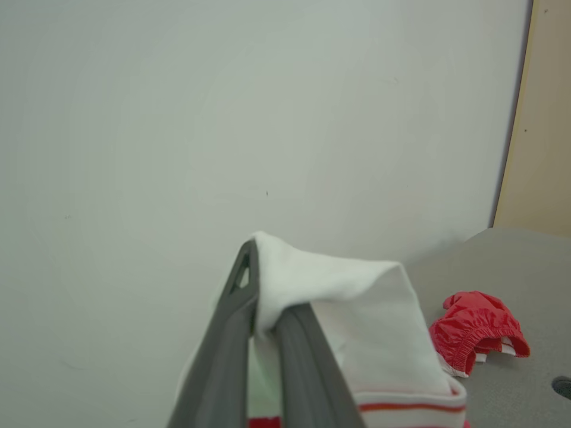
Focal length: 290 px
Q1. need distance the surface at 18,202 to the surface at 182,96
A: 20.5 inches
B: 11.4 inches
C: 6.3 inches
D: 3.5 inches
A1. B

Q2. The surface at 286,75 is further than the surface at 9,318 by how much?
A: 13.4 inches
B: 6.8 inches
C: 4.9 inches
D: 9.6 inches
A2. D

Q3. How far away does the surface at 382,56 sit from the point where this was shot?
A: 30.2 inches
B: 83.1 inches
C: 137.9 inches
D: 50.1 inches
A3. A

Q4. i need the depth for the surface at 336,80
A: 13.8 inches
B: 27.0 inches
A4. B

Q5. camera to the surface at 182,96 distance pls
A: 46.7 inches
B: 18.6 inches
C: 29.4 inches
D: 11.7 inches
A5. B

